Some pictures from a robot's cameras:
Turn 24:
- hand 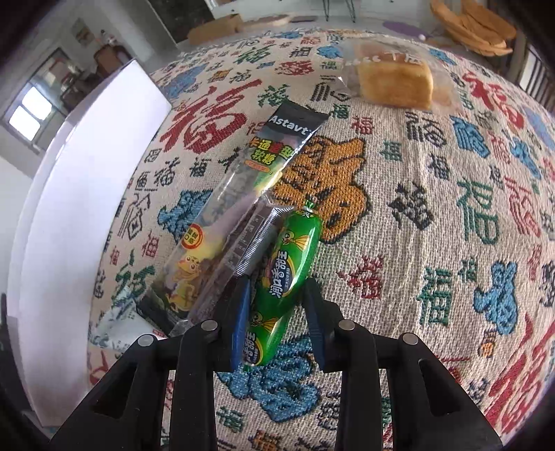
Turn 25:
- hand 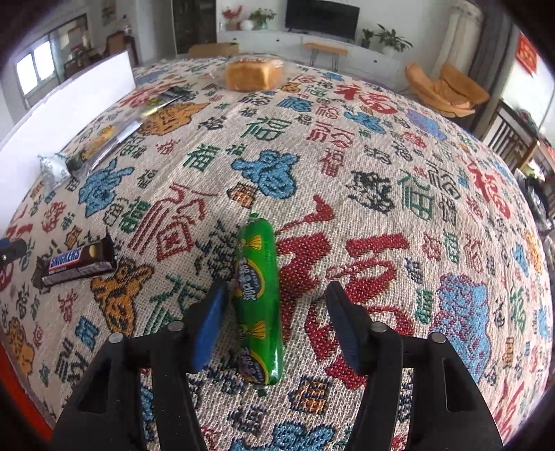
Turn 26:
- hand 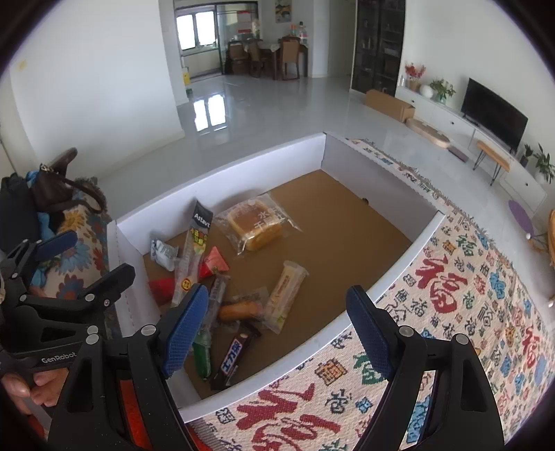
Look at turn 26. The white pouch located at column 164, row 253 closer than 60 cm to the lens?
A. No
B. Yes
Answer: B.
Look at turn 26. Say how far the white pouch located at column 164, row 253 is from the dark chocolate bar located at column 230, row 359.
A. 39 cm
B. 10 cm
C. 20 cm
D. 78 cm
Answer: C.
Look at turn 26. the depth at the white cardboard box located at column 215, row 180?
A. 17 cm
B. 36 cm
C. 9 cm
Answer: B.
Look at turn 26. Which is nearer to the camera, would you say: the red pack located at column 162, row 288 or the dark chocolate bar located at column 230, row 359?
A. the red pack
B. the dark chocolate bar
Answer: B.
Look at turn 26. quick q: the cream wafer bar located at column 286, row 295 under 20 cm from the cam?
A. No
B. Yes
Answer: A.
